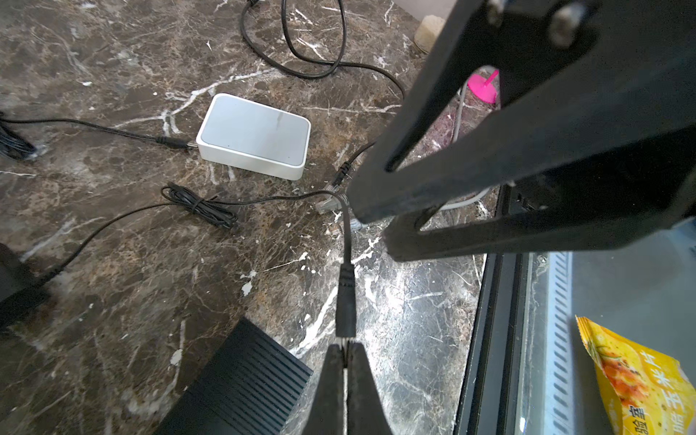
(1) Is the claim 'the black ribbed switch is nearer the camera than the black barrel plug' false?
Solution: Yes
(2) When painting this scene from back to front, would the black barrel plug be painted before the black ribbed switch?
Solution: No
